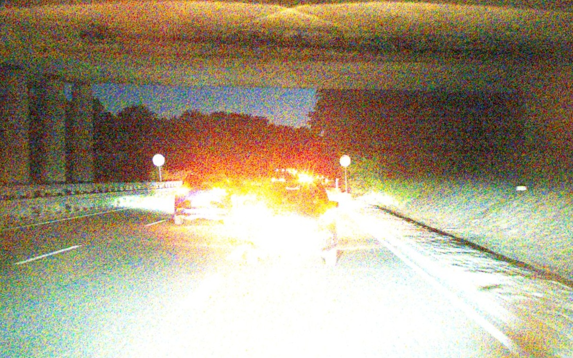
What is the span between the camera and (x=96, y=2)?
20008 mm

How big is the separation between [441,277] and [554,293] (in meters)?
2.53

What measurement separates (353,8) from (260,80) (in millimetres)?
17933

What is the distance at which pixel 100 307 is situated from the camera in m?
10.2

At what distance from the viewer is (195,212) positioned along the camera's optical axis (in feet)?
84.9

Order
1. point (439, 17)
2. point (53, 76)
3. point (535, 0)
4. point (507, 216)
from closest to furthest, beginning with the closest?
point (535, 0) → point (439, 17) → point (507, 216) → point (53, 76)

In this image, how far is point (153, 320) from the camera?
920 cm

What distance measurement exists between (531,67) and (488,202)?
16.9 ft

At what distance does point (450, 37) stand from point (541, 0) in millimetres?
7470

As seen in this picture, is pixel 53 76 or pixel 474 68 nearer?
pixel 474 68

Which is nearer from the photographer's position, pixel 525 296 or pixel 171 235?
pixel 525 296

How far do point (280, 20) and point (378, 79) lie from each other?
1533 centimetres

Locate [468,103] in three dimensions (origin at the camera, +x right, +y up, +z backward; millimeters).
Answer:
(12626, 4976, -57237)

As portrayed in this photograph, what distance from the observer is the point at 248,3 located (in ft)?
66.1

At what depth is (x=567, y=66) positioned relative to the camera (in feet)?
104

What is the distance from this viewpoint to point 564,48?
3141 centimetres

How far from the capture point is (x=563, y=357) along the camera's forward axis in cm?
721

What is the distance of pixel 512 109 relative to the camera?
6086 cm

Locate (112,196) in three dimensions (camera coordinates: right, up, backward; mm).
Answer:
(-8298, -799, -40022)

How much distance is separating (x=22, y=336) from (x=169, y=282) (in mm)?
4442

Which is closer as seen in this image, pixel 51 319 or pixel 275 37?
pixel 51 319

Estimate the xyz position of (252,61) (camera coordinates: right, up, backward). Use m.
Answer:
(-1.17, 3.88, -28.80)

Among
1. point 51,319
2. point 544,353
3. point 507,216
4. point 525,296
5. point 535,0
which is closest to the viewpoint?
point 544,353
